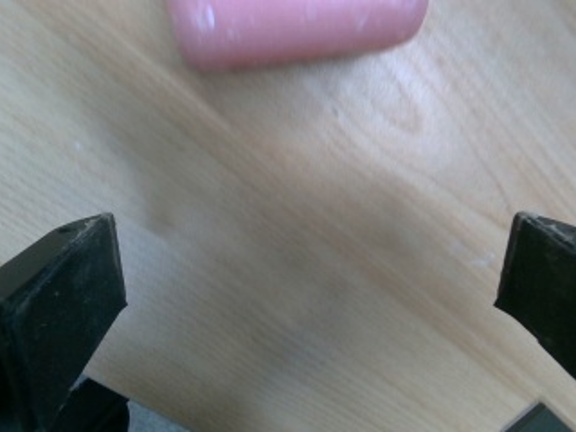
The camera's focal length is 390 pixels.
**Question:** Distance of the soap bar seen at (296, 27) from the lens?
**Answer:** About 0.074 metres from the camera.

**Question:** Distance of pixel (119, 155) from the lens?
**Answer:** About 0.106 metres from the camera.

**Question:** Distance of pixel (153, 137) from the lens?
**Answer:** About 0.105 metres from the camera.

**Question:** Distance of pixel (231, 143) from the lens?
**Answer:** About 0.108 metres from the camera.

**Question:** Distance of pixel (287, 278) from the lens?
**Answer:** About 0.120 metres from the camera.

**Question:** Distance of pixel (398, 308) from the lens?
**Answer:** About 0.127 metres from the camera.

